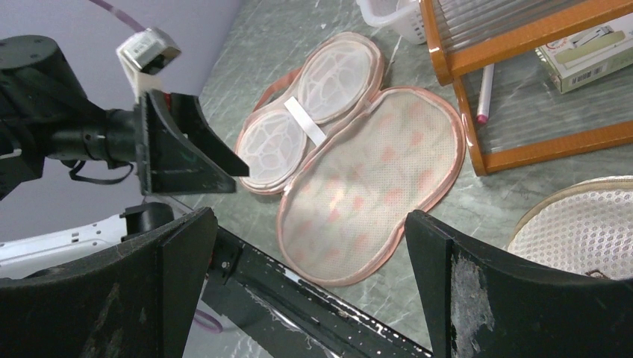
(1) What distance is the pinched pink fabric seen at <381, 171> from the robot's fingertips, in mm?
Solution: 320 mm.
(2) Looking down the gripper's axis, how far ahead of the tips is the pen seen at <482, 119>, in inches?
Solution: About 8.4 in, forward only.
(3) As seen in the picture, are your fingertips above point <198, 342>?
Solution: Yes.
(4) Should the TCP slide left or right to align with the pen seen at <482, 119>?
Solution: Right, that's it.
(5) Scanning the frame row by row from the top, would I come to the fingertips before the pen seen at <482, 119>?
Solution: No.
